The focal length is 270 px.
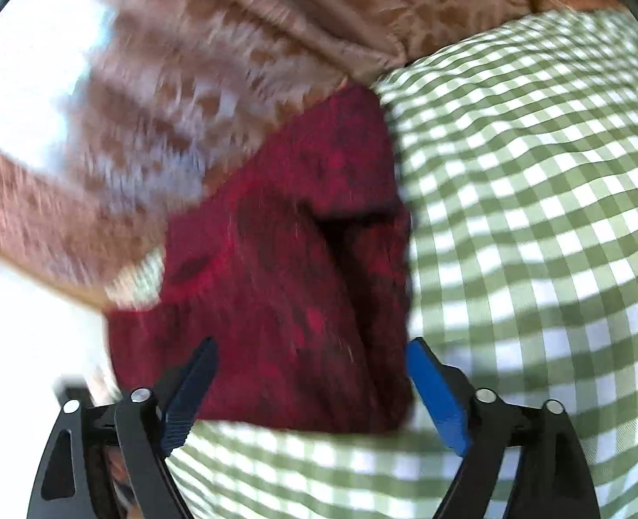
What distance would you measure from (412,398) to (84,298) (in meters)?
2.279

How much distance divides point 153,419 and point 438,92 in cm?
32.0

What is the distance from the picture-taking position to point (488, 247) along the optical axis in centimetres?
13.8

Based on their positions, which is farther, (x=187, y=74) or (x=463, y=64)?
(x=187, y=74)

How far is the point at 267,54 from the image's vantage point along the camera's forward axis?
1.034 feet

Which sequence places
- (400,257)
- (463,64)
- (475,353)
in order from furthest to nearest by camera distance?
(463,64) > (400,257) > (475,353)

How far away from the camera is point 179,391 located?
0.240 ft

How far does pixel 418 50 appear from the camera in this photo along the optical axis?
0.845 feet

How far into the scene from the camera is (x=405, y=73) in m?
0.255

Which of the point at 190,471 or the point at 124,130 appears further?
the point at 124,130

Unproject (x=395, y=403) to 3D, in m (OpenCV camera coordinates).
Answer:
(0.045, 0.084, 0.138)

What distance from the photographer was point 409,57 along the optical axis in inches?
10.42

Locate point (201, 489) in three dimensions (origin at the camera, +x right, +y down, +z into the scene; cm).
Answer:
(-13.0, 25.3, 19.7)

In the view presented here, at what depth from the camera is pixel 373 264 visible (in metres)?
0.181

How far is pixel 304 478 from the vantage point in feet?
0.480

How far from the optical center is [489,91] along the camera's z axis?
0.584ft

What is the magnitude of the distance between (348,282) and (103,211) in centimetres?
65.2

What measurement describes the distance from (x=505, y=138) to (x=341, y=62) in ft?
0.904

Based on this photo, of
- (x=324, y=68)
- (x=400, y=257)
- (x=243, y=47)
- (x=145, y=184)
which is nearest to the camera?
(x=400, y=257)

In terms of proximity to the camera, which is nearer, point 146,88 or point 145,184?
point 146,88

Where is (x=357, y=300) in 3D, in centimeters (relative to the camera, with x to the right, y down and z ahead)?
(2.5, 2.7, 17.7)

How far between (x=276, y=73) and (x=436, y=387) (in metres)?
0.461

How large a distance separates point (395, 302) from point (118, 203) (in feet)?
2.128
